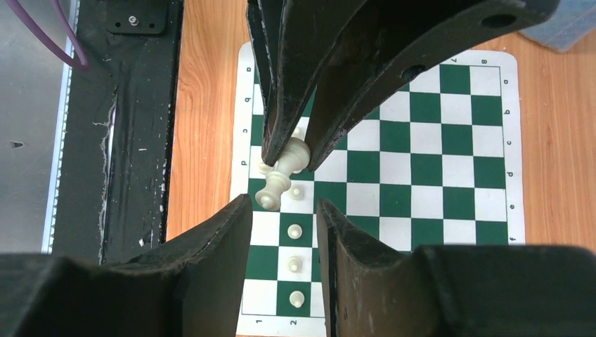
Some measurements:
Give the depth of the spot at pixel x=502, y=188 relative to the camera. Answer: about 346 mm
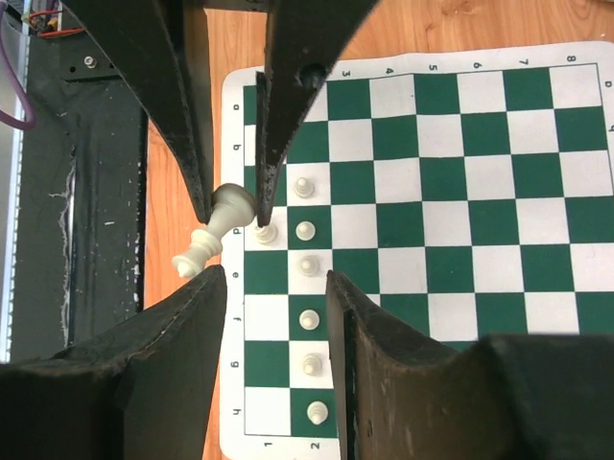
Give the depth of the spot at pixel x=131, y=132 relative to the camera. Answer: about 372 mm
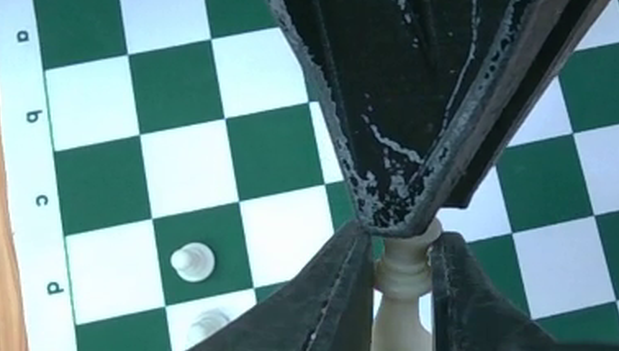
Give the depth of the spot at pixel x=197, y=323 relative to the camera. Answer: about 303 mm
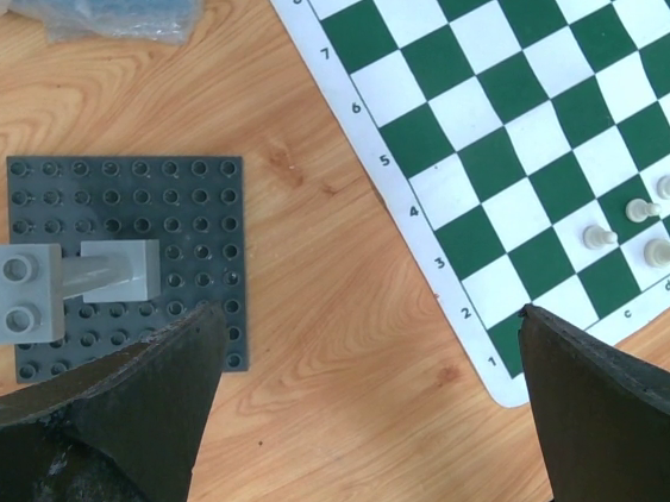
Give the depth of the spot at pixel x=166, y=208 relative to the camera. Answer: about 305 mm
